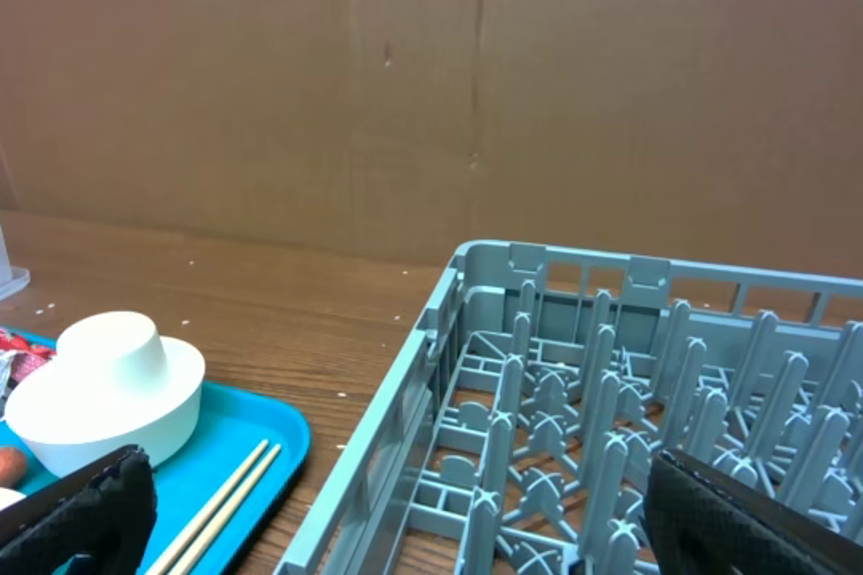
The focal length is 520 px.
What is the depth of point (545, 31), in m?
0.506
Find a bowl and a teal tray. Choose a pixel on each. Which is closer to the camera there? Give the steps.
Bowl: at (109, 398), depth ≈ 31.9 cm
Teal tray: at (245, 417), depth ≈ 38.7 cm
Comparison: 31.9 < 38.7
Closer to the camera: bowl
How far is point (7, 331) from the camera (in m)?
0.445
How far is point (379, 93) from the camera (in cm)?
58.3
